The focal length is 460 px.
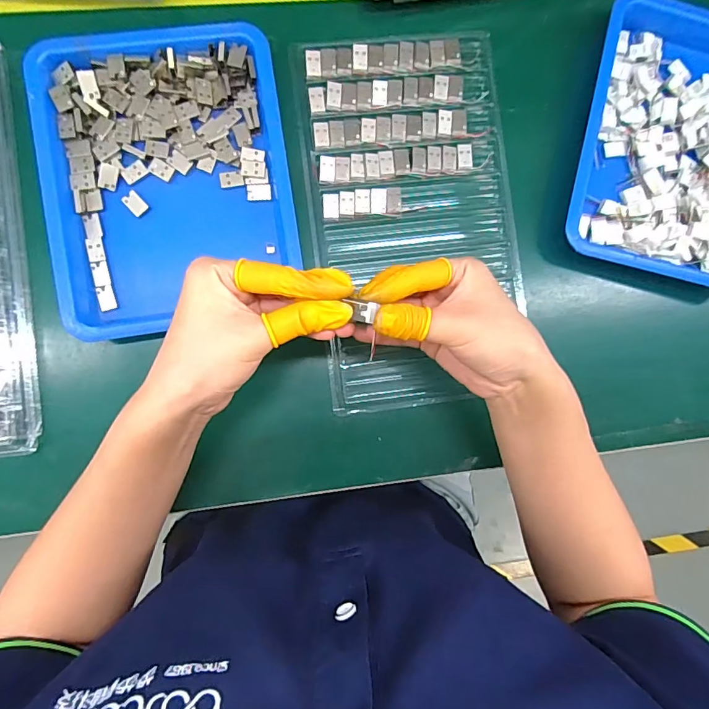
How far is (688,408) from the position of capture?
1.260 feet

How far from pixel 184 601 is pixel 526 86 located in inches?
17.70

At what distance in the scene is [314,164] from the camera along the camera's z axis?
14.02 inches

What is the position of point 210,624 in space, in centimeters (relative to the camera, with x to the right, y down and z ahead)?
(-7.0, 13.2, 22.2)

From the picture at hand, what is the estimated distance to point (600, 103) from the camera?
0.360m

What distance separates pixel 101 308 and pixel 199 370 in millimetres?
155

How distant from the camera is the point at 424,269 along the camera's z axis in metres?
0.272

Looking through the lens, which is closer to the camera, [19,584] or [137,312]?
[19,584]

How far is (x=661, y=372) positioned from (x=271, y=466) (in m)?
0.336

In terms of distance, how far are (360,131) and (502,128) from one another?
0.120 meters

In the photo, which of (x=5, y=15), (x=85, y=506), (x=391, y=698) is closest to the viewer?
(x=391, y=698)

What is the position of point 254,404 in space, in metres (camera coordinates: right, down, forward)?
(-0.080, 0.040, 0.364)

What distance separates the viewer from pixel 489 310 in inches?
10.58

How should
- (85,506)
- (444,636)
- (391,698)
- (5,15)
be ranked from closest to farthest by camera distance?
(391,698) → (444,636) → (85,506) → (5,15)

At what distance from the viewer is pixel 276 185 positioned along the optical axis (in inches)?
13.44

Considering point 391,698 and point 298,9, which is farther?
point 298,9

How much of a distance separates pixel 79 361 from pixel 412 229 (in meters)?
0.278

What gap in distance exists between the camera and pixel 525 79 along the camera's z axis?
0.383m

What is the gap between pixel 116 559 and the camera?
28.3 cm

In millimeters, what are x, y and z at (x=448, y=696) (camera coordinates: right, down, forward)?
(38, 140, 186)

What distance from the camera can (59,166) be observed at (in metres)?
0.329

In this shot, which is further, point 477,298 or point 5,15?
point 5,15

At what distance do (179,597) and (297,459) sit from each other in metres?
0.135
